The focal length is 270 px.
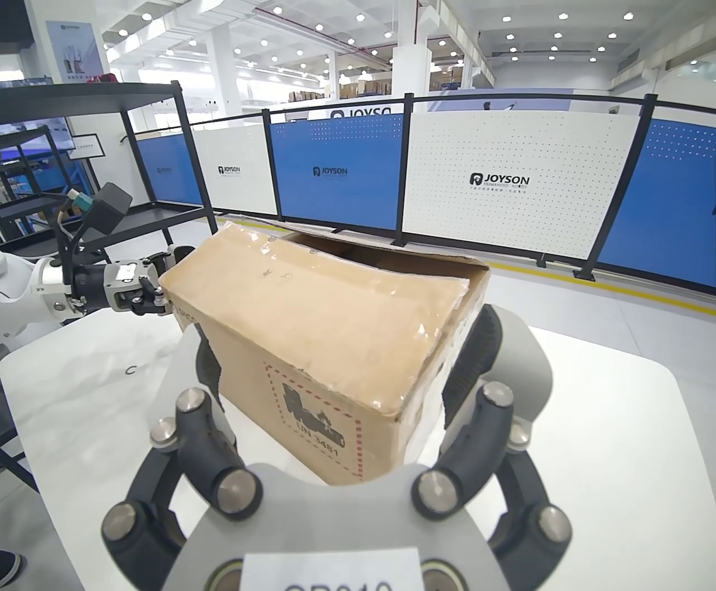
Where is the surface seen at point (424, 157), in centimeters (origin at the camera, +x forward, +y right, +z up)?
(214.0, 64.3, 114.5)

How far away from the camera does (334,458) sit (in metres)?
0.23

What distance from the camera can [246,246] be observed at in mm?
303

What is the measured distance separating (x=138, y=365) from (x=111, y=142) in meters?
4.46

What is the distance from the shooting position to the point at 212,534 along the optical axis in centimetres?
5.2

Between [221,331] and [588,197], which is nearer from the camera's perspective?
[221,331]

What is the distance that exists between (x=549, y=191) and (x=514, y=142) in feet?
1.37

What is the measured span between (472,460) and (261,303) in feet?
0.68

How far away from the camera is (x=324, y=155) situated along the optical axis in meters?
2.58

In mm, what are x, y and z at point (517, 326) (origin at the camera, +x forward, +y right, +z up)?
(87, 56, -9)

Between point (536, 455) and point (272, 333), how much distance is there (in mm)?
305

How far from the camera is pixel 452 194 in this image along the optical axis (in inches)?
85.49

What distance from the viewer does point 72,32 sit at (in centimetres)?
252.6

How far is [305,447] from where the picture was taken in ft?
0.87

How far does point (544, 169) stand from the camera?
5.802ft

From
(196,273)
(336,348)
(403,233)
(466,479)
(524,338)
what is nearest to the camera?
(466,479)

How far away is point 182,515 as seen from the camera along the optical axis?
258 mm

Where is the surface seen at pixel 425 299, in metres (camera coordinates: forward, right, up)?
(0.210, 0.062, -0.001)

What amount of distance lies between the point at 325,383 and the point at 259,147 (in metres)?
3.34

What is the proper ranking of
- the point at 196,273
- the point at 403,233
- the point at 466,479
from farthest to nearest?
the point at 403,233 → the point at 196,273 → the point at 466,479

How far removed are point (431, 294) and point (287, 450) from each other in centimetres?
23.6

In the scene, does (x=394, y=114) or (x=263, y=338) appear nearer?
(x=263, y=338)

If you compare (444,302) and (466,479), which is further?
(444,302)
